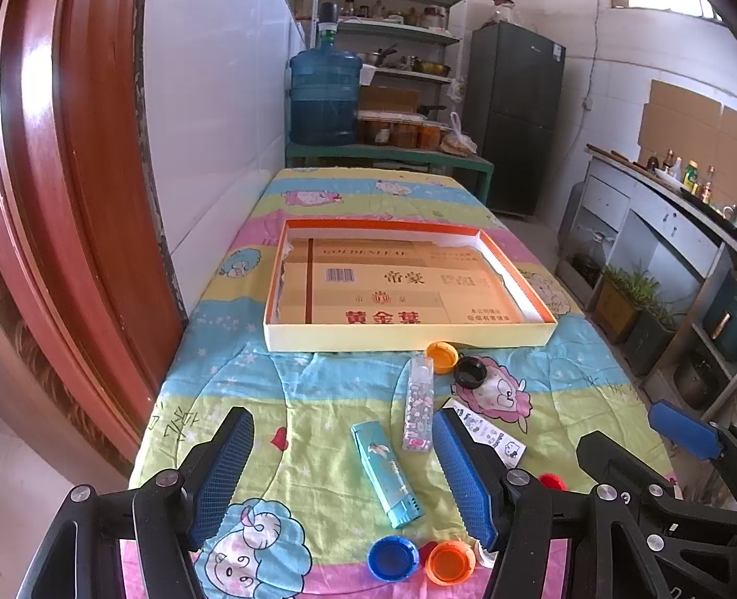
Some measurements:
[request] Which has the lower depth value, the shallow cream box at <404, 335> or the dark fridge at <514, 110>?
[reply] The shallow cream box is in front.
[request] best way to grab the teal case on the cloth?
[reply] Close the jaws across its narrow width near the middle and lift gently so you don't snag the cloth.
[request] Is distance camera to pixel <466, 179> smaller than 3000 millimetres? Answer yes or no.
[reply] Yes
[request] I'm trying to figure out how much farther back pixel <466, 420> is than the spot at <387, 476>. Any idea, in mm?
[reply] Close to 41 millimetres.
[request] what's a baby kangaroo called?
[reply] A joey
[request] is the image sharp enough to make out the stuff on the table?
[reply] Yes, the tabletop items are clear enough to tell apart, though the finest print is soft.
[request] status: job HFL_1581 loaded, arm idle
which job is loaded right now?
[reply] The loaded job is HFL_1581.
[request] Check if the white cartoon case at <491, 432> is closer to camera than the cartoon-print cloth at <352, 189>. Answer yes or no.
[reply] Yes
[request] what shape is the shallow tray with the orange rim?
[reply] It's rectangular with low, straight sides.
